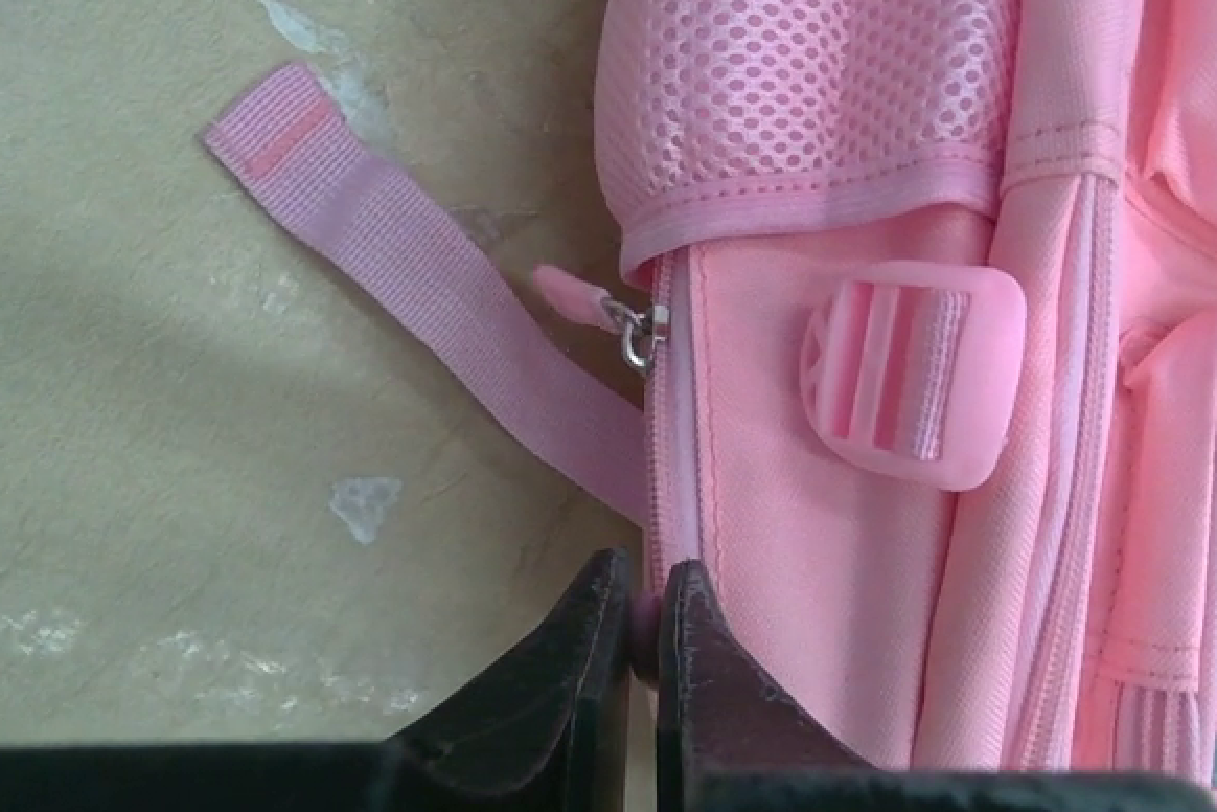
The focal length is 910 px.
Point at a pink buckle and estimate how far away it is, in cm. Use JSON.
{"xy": [906, 375], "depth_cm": 14.4}
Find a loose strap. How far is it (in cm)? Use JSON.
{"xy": [425, 275], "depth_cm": 21.4}
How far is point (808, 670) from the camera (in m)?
0.157
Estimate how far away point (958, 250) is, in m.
0.150
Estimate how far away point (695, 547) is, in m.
0.158
